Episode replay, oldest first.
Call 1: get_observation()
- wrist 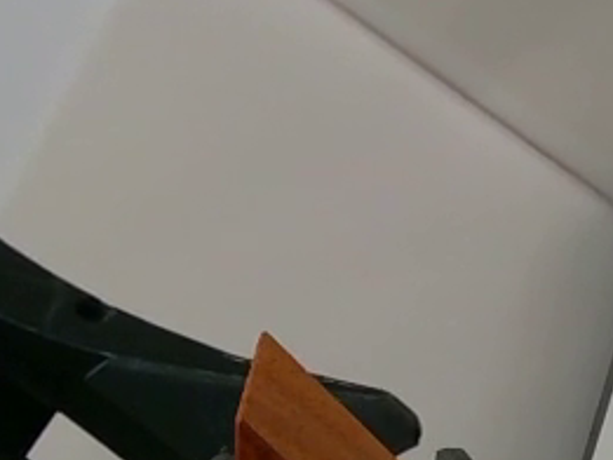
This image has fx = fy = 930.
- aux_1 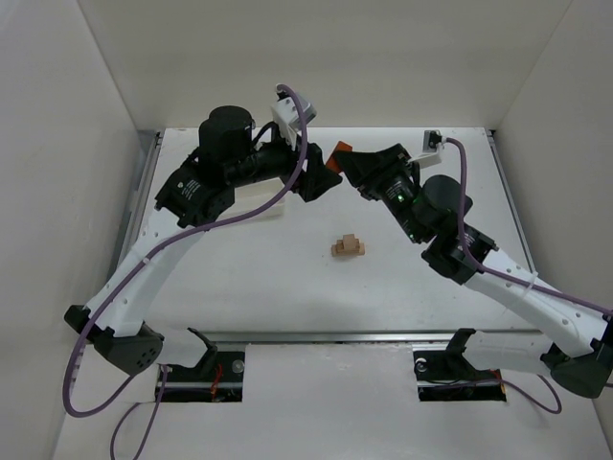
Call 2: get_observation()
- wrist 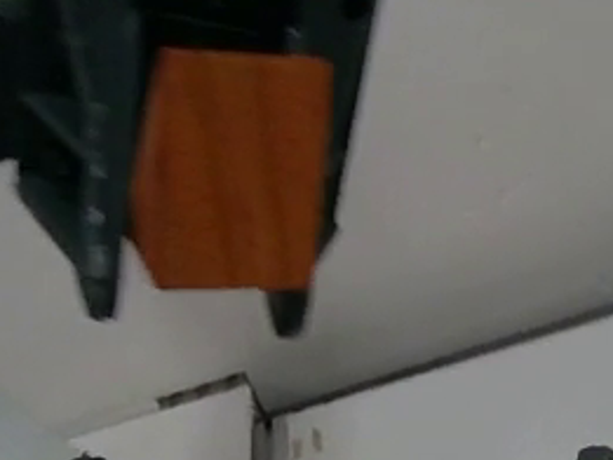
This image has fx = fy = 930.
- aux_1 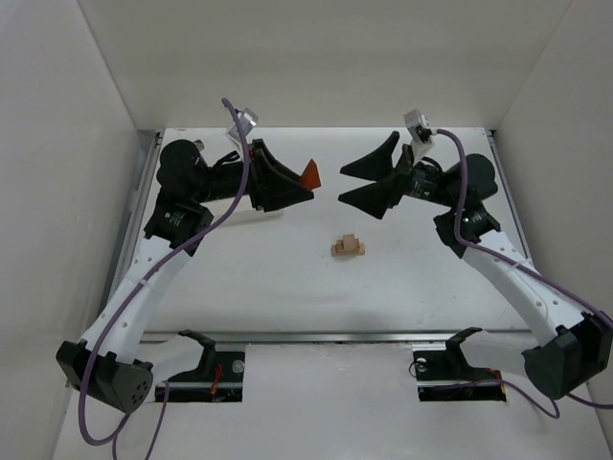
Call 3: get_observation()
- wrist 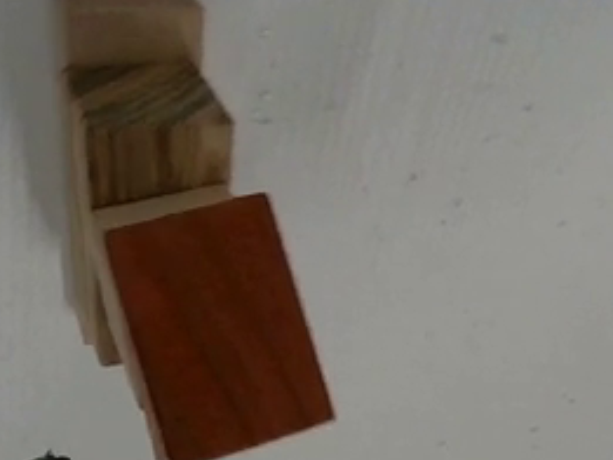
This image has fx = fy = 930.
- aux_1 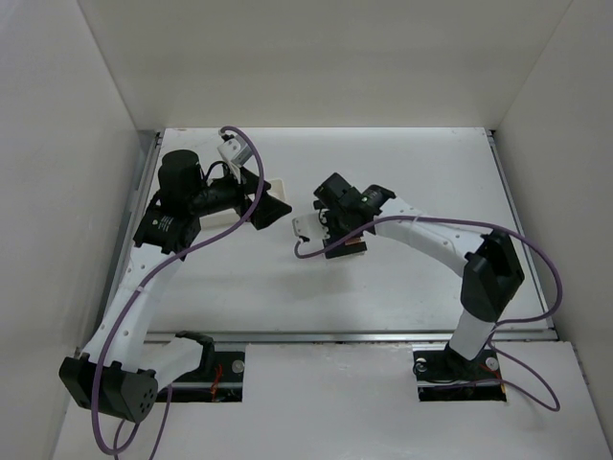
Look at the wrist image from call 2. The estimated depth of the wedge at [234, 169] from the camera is 17 cm.
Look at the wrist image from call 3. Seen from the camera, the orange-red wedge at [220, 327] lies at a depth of 16 cm.
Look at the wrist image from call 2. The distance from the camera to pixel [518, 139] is 81 cm.
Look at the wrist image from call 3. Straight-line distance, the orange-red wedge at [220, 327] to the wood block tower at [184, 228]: 2 cm.
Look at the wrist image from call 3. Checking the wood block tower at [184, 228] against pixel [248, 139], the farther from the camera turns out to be pixel [248, 139].
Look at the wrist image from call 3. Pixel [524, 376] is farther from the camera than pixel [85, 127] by 16 cm.
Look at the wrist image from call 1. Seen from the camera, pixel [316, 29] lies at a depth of 91 cm.
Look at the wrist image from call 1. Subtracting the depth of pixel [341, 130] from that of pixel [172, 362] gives -69 cm.
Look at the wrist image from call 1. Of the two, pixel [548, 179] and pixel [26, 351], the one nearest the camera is pixel [26, 351].
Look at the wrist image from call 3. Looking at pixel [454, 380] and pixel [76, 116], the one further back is pixel [454, 380].
